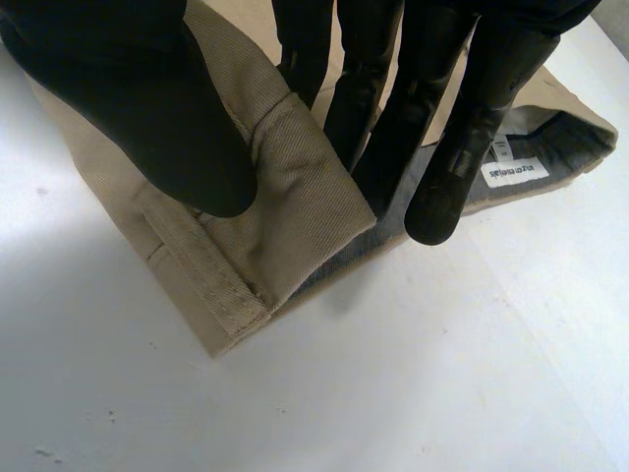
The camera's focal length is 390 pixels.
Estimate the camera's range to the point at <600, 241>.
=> Around 27.0cm.
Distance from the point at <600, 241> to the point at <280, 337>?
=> It comes to 25.2cm.
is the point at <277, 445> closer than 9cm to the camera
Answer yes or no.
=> No
